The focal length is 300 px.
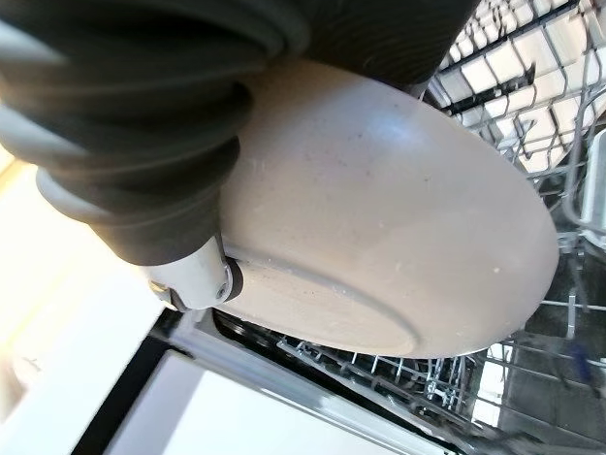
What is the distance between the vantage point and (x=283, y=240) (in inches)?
3.89

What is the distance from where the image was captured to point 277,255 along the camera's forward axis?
3.95 inches

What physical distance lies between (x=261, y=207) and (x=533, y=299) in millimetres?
100

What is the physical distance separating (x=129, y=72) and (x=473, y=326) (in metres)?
0.12

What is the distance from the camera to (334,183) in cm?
9.0

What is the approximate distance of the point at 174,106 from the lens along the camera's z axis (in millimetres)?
52

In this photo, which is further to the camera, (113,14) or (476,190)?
(476,190)

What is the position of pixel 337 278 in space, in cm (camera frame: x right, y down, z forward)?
(1.1, 1.7, 10.1)

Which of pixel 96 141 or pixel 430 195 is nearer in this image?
pixel 96 141

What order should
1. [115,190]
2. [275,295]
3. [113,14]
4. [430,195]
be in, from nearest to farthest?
[113,14] → [115,190] → [430,195] → [275,295]

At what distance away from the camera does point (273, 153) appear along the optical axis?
8.7 cm

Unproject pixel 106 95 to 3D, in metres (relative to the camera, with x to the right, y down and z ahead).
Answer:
(-0.030, -0.020, 0.046)

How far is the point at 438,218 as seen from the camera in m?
0.09

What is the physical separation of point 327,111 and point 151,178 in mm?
45

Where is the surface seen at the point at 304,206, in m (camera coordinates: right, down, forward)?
(0.001, -0.006, 0.093)

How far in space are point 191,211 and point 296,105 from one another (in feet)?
0.12

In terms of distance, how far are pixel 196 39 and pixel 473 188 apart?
3.06 inches

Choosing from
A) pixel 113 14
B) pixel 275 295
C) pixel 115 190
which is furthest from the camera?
pixel 275 295

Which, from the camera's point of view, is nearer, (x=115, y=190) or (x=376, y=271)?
(x=115, y=190)

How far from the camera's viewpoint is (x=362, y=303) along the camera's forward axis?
0.351ft

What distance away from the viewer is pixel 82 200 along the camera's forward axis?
0.06 meters

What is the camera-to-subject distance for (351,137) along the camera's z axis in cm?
8.3

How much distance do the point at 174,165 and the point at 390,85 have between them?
0.06 meters
